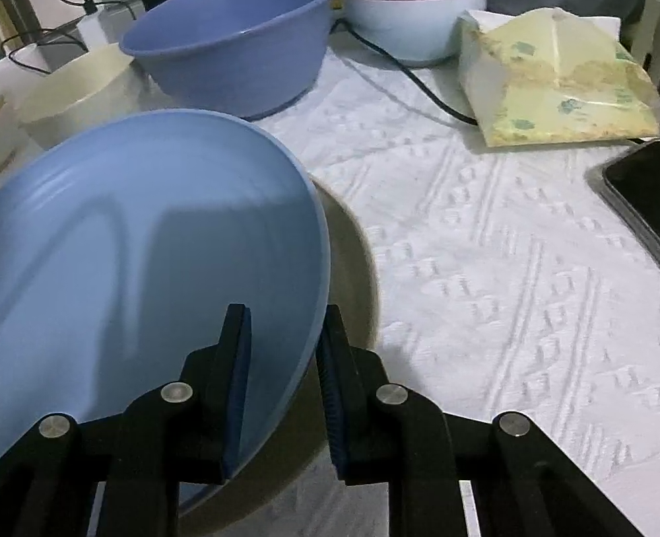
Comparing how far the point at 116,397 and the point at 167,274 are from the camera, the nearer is the point at 116,397.
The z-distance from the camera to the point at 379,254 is 19.3 cm.
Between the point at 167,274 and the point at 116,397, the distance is 5.5 cm.
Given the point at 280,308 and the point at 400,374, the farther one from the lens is the point at 400,374.
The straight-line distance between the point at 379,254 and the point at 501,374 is 8.1 cm.
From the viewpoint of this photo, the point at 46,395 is 12.6 cm away.
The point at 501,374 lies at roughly 14.9 cm from the camera.
